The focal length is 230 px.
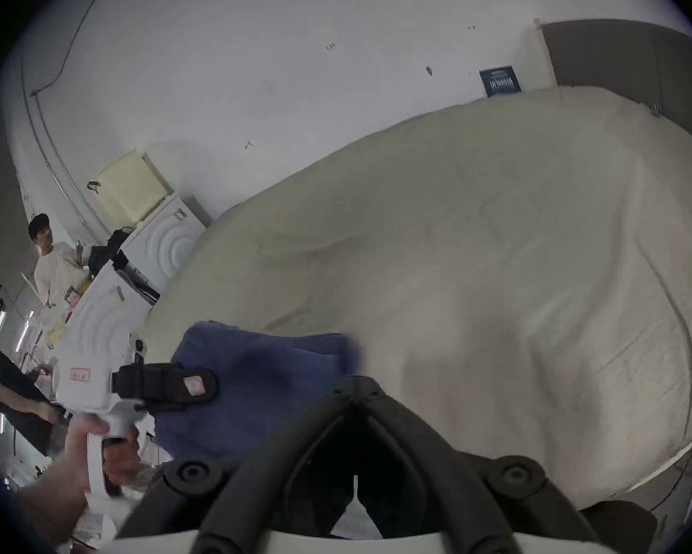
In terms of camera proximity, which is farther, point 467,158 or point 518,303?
point 467,158

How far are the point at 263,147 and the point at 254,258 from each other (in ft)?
2.983

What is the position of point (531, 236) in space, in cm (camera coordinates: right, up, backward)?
(20.0, 4.5, -19.8)

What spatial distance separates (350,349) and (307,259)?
195mm

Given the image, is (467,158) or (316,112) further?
(316,112)

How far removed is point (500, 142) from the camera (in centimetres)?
34.8

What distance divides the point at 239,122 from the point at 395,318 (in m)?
1.306

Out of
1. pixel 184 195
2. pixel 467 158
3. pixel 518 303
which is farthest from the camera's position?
pixel 184 195

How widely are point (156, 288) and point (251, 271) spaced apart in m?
0.999

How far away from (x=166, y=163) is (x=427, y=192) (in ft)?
5.680

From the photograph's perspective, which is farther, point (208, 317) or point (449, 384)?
point (208, 317)

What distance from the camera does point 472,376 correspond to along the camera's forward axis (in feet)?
0.506

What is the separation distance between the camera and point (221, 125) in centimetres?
100.0

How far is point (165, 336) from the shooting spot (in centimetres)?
51.7

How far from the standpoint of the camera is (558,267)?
162mm

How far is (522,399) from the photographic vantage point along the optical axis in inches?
4.85

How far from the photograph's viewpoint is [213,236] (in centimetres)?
98.9

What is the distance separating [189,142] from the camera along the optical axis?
107.6cm

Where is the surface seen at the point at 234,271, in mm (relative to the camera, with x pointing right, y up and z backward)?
(-263, 14, -514)

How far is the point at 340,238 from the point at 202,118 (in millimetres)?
1306

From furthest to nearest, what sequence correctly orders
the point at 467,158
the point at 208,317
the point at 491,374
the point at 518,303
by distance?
the point at 208,317, the point at 467,158, the point at 518,303, the point at 491,374

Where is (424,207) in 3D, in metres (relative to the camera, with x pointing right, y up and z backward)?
(0.114, 0.102, -0.320)

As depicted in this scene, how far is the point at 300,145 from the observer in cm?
105.3
